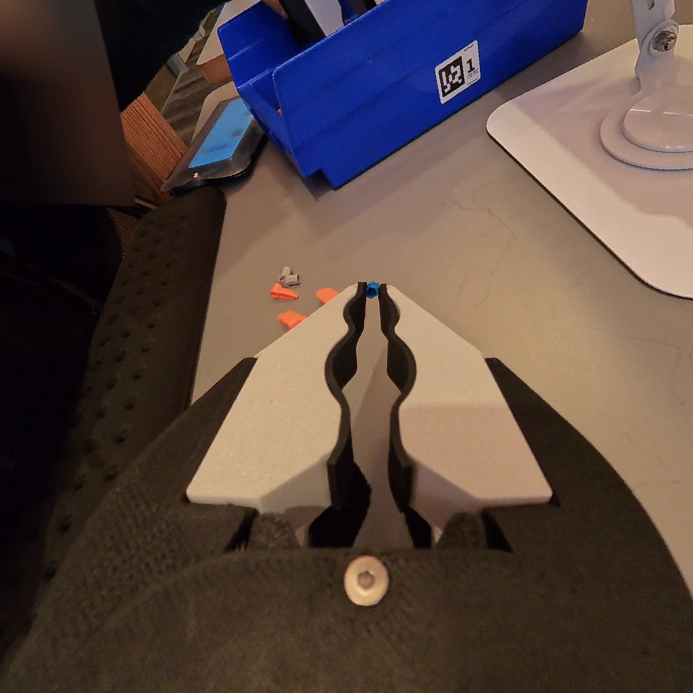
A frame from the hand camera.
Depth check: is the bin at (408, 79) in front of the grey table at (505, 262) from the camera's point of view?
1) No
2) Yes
1)
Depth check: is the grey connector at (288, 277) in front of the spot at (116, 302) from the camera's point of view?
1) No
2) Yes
2)
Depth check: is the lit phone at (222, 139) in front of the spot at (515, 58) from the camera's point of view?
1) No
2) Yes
1)
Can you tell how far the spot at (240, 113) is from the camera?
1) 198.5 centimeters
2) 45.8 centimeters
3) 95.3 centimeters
2)
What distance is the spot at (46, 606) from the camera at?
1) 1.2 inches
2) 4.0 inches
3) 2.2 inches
3)
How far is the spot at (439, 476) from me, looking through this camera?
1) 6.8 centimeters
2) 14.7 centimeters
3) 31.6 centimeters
1)
